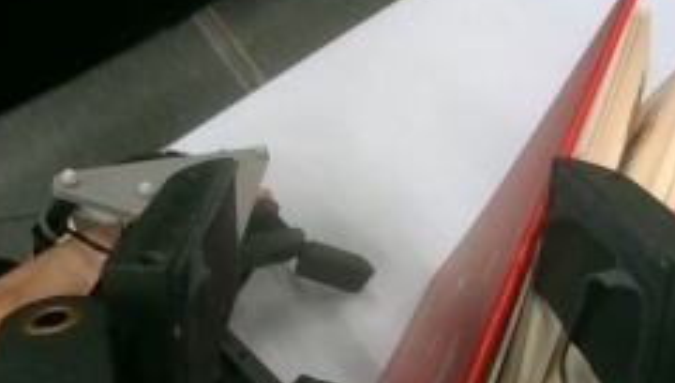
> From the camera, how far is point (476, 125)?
I'd estimate 397 mm.
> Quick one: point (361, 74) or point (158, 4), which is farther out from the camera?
Point (158, 4) sits farther back.
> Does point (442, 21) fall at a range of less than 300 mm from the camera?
No
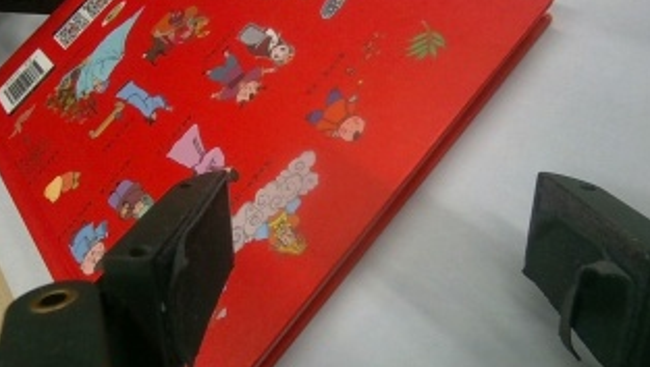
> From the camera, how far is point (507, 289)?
I'd estimate 116 mm.
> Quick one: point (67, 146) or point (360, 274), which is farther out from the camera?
Point (67, 146) sits farther back.
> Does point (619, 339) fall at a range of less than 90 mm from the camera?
Yes
